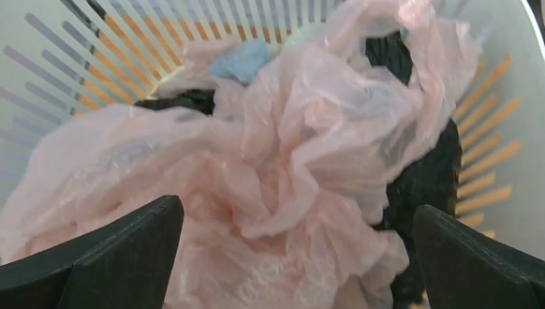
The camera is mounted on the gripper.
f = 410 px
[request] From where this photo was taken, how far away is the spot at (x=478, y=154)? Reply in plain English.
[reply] The spot at (x=478, y=154) sits 0.257 m from the camera.
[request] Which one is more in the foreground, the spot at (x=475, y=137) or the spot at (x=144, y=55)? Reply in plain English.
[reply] Between the spot at (x=144, y=55) and the spot at (x=475, y=137), the nearer to the camera turns out to be the spot at (x=475, y=137).
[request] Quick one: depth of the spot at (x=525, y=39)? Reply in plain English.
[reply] The spot at (x=525, y=39) sits 0.210 m from the camera.
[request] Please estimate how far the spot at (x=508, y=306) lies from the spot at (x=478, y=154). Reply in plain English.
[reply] Straight-line distance, the spot at (x=508, y=306) to the spot at (x=478, y=154): 0.199 m.
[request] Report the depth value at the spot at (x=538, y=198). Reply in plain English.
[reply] From the look of it, the spot at (x=538, y=198) is 0.174 m from the camera.
